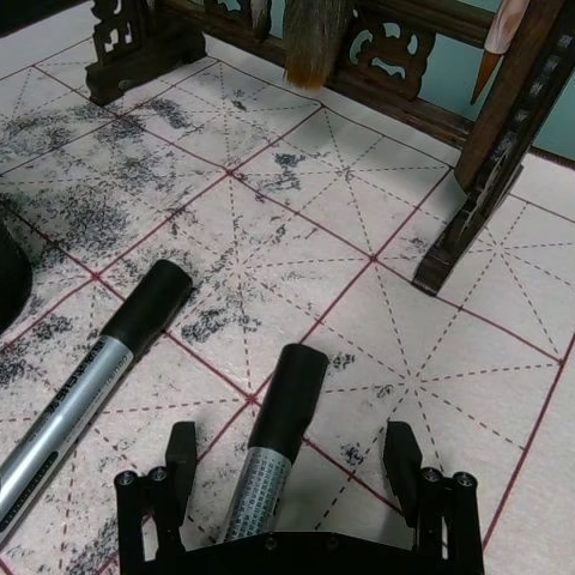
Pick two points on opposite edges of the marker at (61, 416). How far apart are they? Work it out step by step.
True span: about 1.6 cm
Opposite edges: (47, 406), (80, 431)
Span in the image = sqrt((80 - 47)^2 + (431 - 406)^2) = 41 px
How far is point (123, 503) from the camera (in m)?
0.127
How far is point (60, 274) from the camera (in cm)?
23.2
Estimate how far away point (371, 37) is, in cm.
23.1
